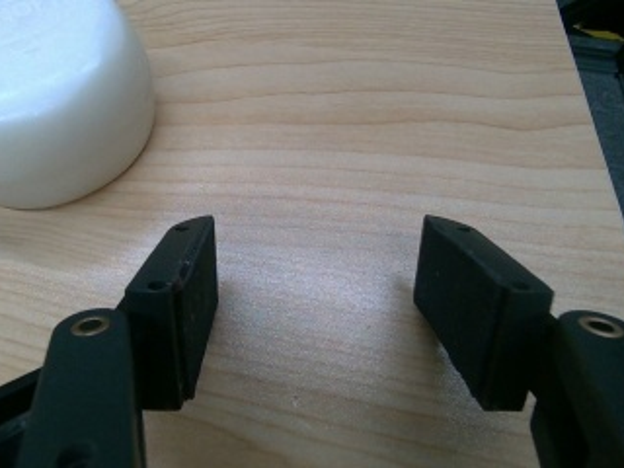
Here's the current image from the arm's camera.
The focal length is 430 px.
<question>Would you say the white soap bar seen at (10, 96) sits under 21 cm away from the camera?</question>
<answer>yep</answer>
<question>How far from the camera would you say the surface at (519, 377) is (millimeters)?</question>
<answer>71 mm</answer>
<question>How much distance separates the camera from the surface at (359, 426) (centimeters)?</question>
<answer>9 cm</answer>
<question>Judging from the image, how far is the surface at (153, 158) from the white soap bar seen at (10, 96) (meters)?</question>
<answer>0.04 m</answer>
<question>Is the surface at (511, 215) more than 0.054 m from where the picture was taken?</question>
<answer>yep</answer>
